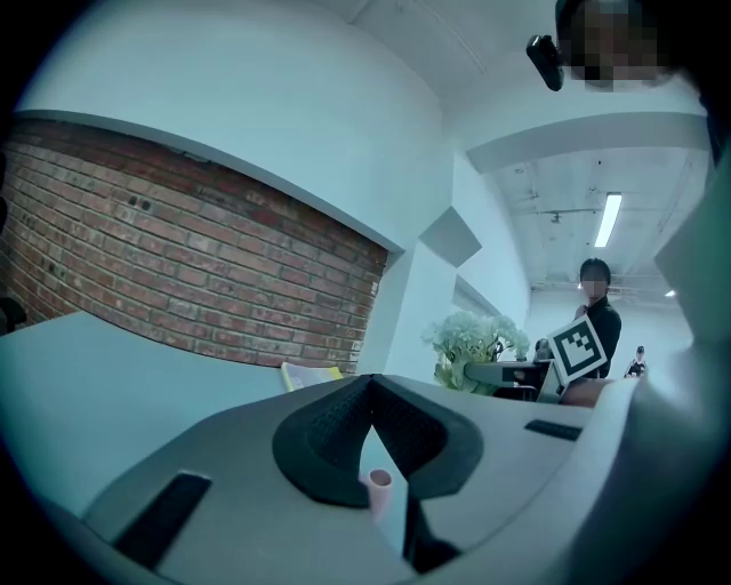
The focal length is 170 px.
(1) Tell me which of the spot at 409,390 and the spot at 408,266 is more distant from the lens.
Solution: The spot at 408,266 is deeper.
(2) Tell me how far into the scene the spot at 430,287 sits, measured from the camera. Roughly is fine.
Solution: Roughly 85 cm.
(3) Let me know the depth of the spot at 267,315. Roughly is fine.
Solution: About 60 cm from the camera.
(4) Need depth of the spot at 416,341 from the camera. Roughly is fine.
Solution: 81 cm, roughly.
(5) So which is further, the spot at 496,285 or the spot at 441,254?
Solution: The spot at 496,285.
